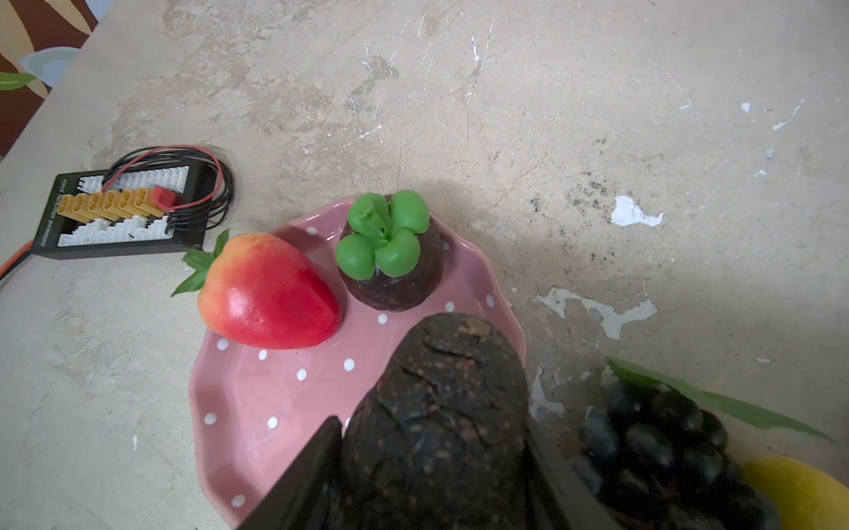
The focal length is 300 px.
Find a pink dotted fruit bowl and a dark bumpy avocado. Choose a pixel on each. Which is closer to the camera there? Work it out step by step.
Pink dotted fruit bowl: pixel (263, 396), depth ~ 18.5 cm
Dark bumpy avocado: pixel (434, 437), depth ~ 6.6 cm
Comparison: 6.6 < 18.5
Closer to the camera: dark bumpy avocado
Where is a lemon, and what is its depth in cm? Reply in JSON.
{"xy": [774, 477], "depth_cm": 12.8}
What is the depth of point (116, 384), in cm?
21.3
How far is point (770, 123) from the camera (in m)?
0.199
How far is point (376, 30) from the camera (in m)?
0.271
